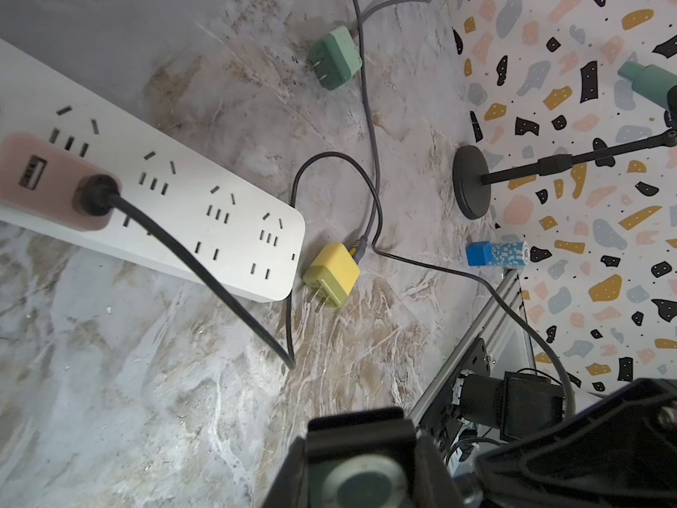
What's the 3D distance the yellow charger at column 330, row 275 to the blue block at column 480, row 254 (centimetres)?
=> 34.0 centimetres
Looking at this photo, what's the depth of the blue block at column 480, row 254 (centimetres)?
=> 57.2 centimetres
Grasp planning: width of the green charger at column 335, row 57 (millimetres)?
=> 49 millimetres
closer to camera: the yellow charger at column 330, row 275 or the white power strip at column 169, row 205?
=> the white power strip
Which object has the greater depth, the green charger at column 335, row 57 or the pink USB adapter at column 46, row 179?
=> the green charger
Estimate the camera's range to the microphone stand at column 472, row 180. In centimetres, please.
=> 58.1 centimetres
